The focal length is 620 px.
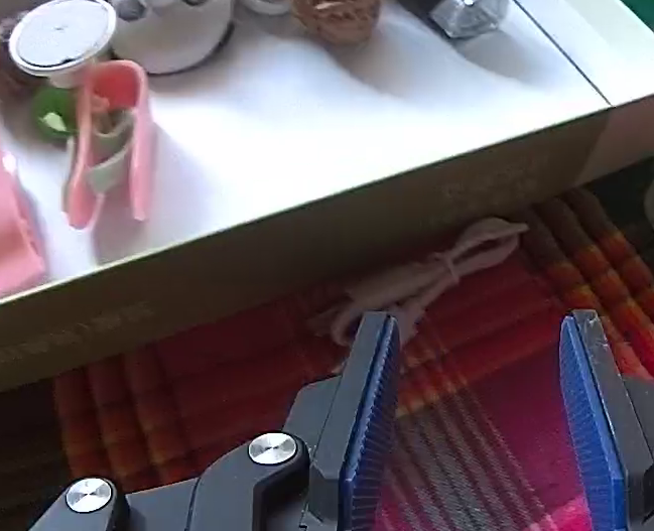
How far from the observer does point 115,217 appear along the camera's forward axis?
16.8 centimetres

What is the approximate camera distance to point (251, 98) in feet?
0.630

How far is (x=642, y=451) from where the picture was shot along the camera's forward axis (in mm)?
75

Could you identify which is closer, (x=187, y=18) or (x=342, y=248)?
(x=342, y=248)

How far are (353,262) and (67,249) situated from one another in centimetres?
7.9

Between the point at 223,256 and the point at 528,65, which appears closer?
the point at 223,256

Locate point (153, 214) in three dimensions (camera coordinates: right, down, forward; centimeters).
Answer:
(-4.9, -1.3, 16.9)

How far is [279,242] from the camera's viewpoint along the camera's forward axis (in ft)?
0.439

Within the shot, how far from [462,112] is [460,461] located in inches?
4.31

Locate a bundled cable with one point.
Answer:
(424,278)

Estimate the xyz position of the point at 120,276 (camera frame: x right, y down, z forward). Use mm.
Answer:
(-42, 3, 122)

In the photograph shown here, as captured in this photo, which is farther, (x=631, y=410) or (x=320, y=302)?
(x=320, y=302)

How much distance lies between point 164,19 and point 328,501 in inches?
6.43

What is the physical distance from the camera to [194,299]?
140mm

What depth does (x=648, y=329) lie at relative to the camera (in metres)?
0.149

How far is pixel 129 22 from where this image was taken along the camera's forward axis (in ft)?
0.617

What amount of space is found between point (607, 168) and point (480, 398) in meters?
0.083

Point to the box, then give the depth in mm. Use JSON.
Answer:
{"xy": [238, 283], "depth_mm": 141}

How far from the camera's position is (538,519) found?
0.126 metres
